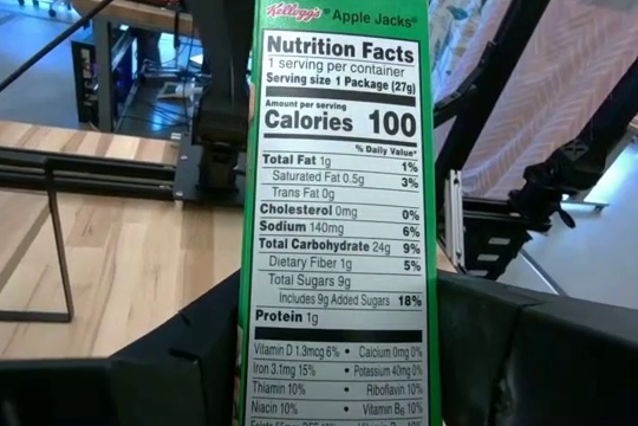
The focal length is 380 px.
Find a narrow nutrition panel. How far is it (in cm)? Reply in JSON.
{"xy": [340, 284], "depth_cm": 7.9}
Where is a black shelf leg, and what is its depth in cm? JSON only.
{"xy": [58, 237], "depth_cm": 31.3}
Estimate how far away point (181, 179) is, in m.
0.584
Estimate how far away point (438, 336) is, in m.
0.080
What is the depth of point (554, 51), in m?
2.624
